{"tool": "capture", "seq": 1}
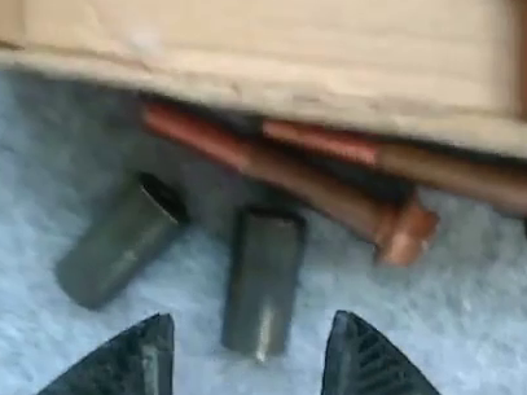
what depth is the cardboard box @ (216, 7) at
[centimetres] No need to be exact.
15 cm
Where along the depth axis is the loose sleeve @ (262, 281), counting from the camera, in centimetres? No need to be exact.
15 cm
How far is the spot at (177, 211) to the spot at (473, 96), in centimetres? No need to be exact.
8 cm
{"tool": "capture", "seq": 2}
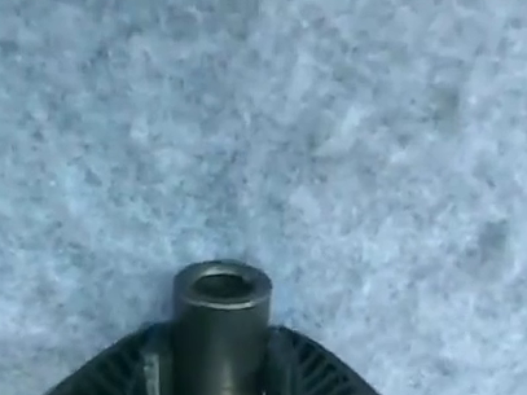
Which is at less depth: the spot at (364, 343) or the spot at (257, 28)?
The spot at (257, 28)
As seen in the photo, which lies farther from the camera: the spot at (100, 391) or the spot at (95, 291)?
The spot at (95, 291)
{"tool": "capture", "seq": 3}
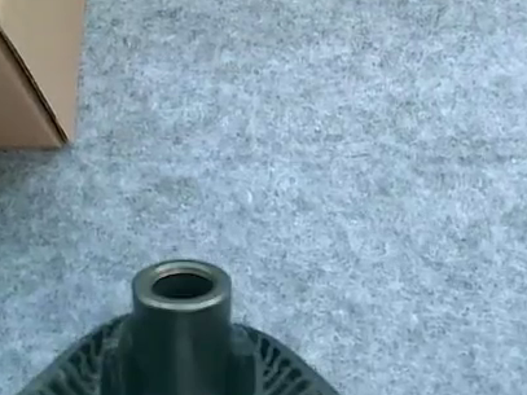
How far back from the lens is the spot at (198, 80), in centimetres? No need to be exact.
21 cm
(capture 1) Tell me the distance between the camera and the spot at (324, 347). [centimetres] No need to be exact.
15 cm
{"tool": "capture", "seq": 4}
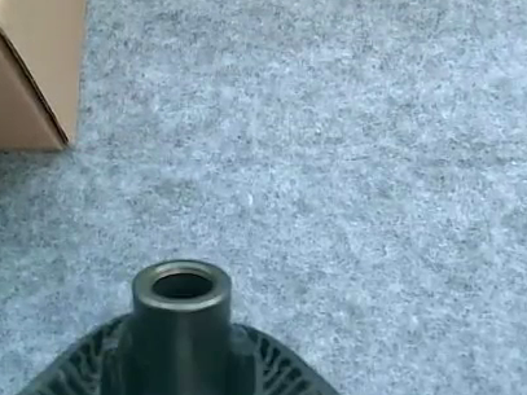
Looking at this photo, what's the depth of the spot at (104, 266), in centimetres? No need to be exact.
18 cm
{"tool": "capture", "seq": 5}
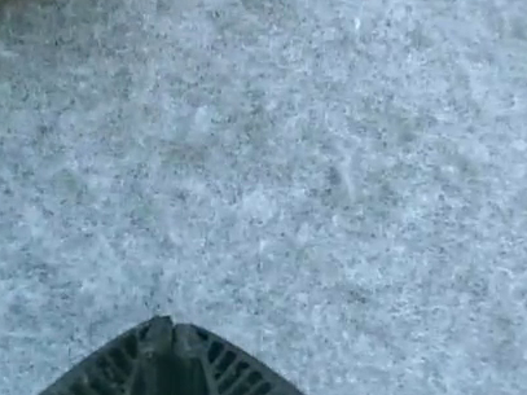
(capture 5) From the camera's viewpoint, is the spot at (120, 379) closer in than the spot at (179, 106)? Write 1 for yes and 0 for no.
1
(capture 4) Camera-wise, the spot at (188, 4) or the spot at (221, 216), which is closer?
The spot at (221, 216)
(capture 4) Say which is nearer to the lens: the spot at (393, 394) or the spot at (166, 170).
The spot at (393, 394)
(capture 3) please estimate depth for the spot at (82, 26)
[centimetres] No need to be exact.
21 cm
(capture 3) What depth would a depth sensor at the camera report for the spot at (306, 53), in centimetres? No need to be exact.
21 cm
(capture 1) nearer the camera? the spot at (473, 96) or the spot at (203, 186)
The spot at (473, 96)
